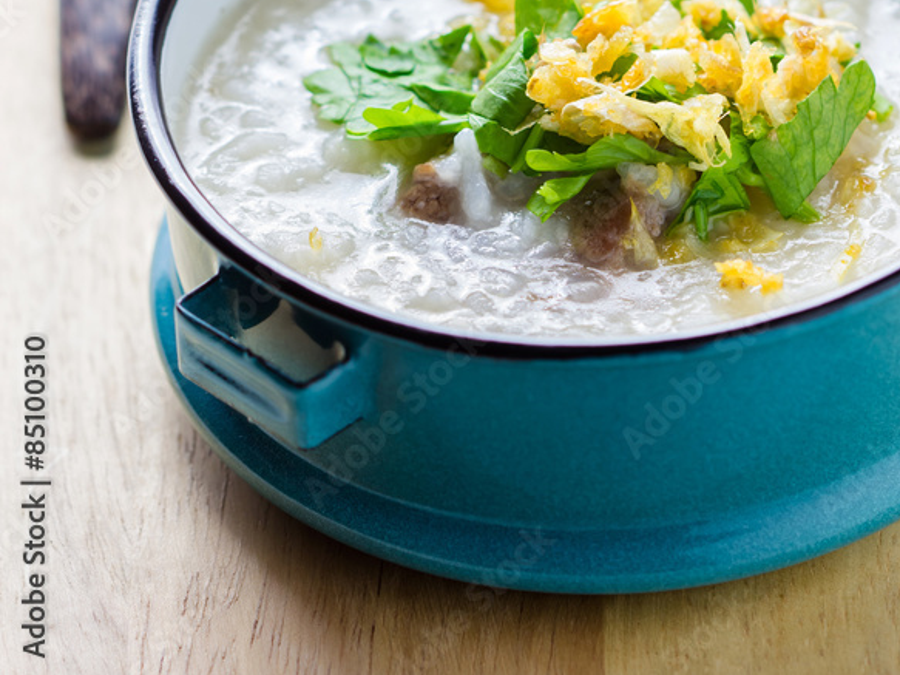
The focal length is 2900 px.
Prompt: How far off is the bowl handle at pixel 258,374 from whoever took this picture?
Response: 33 cm

